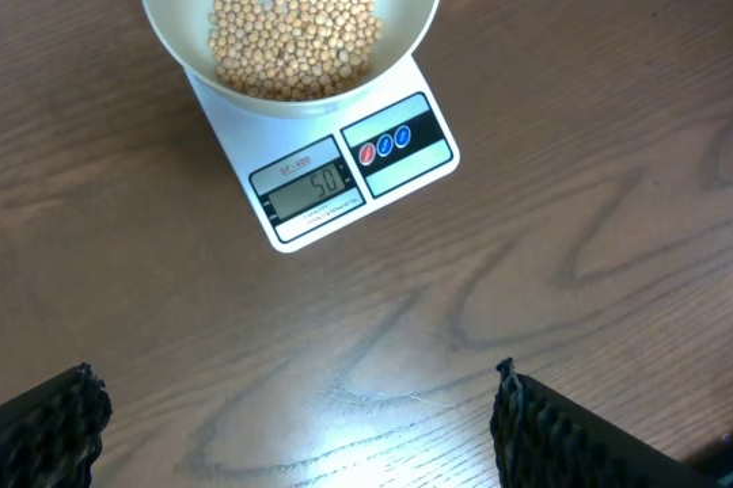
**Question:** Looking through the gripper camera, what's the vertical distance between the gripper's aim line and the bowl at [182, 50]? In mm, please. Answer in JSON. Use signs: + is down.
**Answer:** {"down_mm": -61}

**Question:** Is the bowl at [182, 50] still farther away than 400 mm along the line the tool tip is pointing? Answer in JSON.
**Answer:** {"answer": false}

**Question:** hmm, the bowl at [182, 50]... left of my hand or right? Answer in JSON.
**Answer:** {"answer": "left"}

